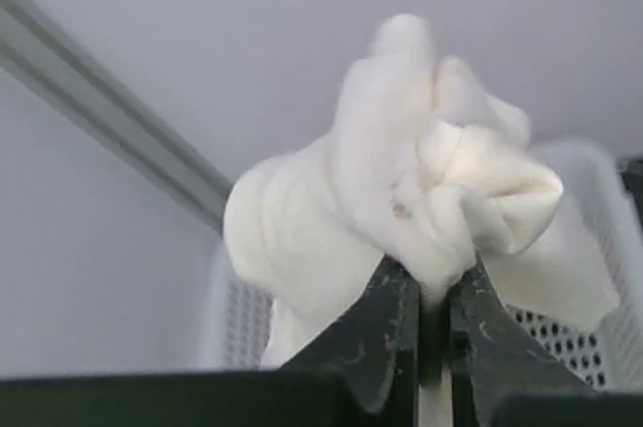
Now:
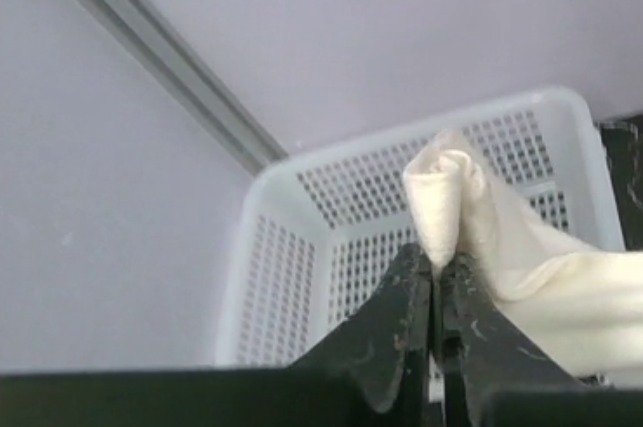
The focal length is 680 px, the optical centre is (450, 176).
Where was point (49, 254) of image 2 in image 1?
out of view
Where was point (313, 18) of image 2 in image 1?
[293, 67]
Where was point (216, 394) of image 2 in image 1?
on the gripper
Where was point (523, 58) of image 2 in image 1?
[536, 103]
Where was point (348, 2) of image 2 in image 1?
[336, 50]
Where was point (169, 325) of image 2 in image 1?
out of view
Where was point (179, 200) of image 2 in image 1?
[137, 291]
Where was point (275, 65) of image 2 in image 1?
[244, 117]
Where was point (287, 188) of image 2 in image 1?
hidden
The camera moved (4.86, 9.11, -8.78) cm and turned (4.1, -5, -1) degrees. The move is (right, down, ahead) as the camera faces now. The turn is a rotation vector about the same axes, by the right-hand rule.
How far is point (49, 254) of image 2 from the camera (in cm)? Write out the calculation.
Same point in image 1: out of view, so can't triangulate
Estimated depth ≈ 43.8 cm
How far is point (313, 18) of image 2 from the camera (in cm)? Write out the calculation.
Same point in image 1: (293, 67)
Lens distortion: small
Without the rotation = (293, 67) rotated by (-4.1, 5, 1) degrees = (357, 116)
Parallax in y = 116 - 18 = 98 px
Pixels from centre = 116 - 176 = -60 px
Depth = (focal length * move down - pixels from centre * move ahead) / parallax = (680 * 9.11 - (-60) * (-8.78)) / 98 = (6194.8 - 526.8) / 98 = 5668 / 98 = 57.8 cm
